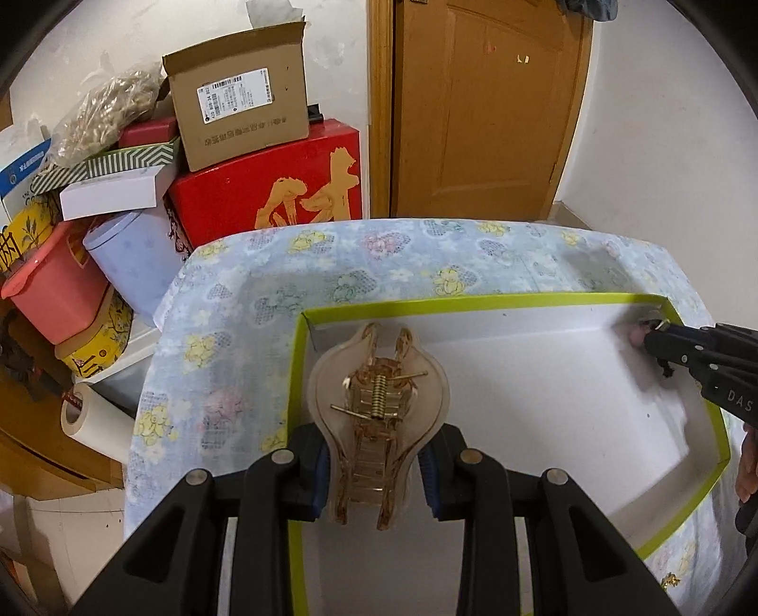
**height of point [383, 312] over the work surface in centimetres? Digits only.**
3

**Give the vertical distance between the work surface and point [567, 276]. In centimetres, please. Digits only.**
0

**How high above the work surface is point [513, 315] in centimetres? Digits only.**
2

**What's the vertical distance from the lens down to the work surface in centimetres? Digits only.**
14

